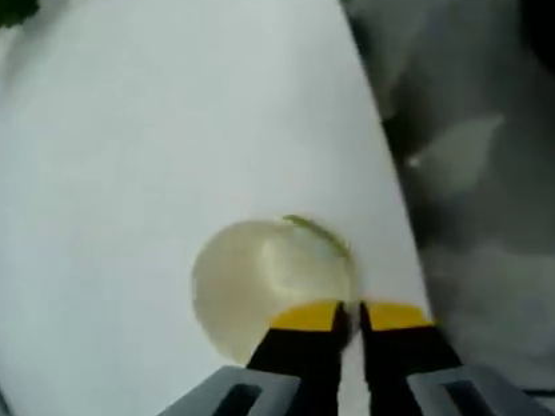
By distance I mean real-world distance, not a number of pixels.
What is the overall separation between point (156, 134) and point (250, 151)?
0.109 meters

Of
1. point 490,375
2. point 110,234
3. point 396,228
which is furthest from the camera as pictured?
point 110,234

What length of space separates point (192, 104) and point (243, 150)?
7.8cm

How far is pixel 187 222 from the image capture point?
0.854 feet

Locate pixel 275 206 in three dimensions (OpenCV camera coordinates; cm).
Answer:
(-0.2, -0.2, 24.6)

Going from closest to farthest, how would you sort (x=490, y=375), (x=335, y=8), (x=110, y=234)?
(x=490, y=375), (x=335, y=8), (x=110, y=234)

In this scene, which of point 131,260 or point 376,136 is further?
point 131,260

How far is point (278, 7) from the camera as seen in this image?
261mm

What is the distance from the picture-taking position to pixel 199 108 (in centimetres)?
26.6

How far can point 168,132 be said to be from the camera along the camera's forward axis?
0.888 ft

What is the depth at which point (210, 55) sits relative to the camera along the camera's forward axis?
270 millimetres

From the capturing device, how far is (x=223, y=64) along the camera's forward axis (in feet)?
0.873

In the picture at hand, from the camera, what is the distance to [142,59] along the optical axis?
288 millimetres

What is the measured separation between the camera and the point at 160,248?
26.4 cm

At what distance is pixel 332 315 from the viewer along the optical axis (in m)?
0.098

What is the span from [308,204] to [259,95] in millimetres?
114

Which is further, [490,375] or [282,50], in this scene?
[282,50]

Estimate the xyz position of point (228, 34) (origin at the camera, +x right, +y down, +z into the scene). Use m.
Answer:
(-0.064, -0.186, 0.269)

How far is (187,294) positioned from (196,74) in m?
0.220

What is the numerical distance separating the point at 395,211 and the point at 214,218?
0.161m

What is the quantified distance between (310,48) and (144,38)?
0.223m

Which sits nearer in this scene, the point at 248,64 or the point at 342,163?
the point at 342,163

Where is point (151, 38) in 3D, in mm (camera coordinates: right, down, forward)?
(-175, -203, 290)
